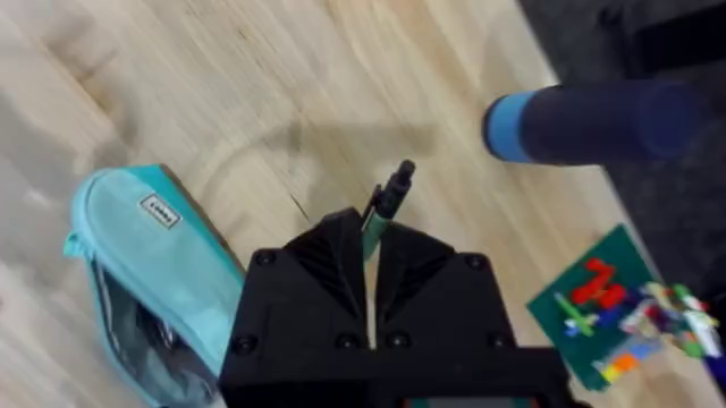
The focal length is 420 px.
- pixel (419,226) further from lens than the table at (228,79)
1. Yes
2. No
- 1.
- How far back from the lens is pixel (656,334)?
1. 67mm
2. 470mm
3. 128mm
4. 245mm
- 2.
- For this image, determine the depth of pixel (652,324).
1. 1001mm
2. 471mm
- 2.
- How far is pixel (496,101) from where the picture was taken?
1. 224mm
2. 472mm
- 2.
